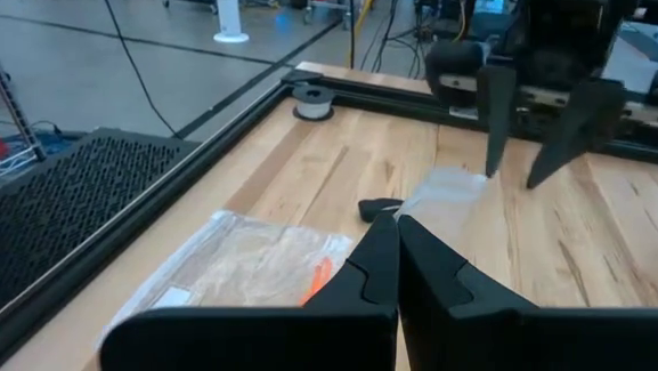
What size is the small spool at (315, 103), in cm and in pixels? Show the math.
True span ≈ 5.4 cm
Edge pixels: (297, 103), (331, 103)
Span in the image = 331 - 297 = 34 px
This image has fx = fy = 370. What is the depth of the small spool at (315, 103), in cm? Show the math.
Depth = focal length · true span / span in the image = 370 · 5.4 / 34 = 58.8 cm
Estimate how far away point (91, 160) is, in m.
0.698
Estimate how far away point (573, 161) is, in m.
0.546
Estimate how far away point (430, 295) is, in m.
0.066
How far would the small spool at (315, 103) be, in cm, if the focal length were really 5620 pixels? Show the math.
Depth = focal length · true span / span in the image = 5620 · 5.4 / 34 = 892.6 cm
